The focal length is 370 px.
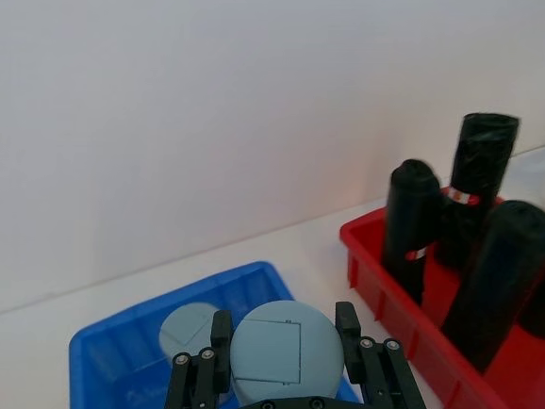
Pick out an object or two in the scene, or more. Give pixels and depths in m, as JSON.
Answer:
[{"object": "bright blue plastic bin", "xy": [107, 356], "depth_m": 0.310}, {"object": "matt cap", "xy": [285, 347], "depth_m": 0.162}]

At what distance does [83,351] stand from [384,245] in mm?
258

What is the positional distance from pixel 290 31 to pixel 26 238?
33.1cm

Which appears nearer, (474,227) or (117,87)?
(117,87)

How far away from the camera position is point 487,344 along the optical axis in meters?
0.265

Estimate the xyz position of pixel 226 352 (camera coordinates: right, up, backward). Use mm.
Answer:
(-20, -64, -160)

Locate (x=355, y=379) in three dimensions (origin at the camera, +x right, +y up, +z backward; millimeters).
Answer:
(34, -73, -155)

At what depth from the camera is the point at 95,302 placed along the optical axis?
41.1 centimetres

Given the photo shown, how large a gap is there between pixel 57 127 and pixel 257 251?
9.90 inches

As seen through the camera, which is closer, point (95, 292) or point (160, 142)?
point (160, 142)

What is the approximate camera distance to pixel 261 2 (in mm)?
331

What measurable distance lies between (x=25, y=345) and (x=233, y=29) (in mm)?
370

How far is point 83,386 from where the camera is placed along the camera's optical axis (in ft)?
0.842

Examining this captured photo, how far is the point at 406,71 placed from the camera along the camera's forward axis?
0.429 m

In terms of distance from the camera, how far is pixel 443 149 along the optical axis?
52.3cm

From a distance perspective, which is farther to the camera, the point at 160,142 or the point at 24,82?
the point at 160,142

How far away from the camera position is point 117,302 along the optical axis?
0.411 meters

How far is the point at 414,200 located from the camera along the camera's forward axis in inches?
10.79
